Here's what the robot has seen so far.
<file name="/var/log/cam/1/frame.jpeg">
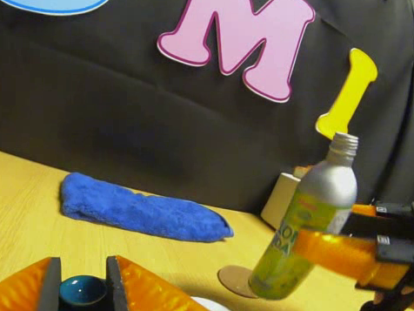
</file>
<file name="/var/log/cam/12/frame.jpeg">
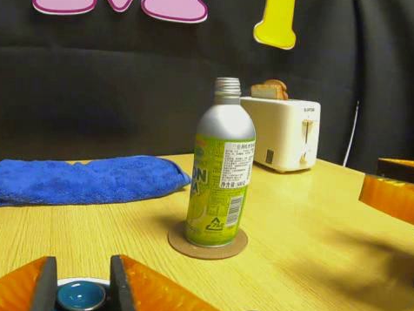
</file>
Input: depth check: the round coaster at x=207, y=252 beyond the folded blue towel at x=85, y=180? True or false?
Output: False.
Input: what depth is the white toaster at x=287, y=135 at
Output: About 21.8 in.
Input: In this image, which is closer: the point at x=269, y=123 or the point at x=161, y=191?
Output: The point at x=161, y=191.
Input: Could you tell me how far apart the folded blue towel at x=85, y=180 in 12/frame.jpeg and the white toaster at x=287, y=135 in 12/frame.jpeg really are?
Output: About 15.6 in.
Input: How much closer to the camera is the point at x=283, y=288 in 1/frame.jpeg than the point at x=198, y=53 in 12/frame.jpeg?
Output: 12.6 in.
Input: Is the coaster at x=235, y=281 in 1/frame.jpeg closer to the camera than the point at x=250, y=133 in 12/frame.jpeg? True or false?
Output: False.
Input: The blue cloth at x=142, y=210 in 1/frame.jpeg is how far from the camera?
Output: About 18.4 in.
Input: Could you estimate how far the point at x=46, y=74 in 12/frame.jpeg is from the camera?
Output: About 16.6 in.
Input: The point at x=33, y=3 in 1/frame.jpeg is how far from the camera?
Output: About 14.7 in.
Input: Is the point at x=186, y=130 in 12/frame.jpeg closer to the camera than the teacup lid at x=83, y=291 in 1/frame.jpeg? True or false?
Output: False.
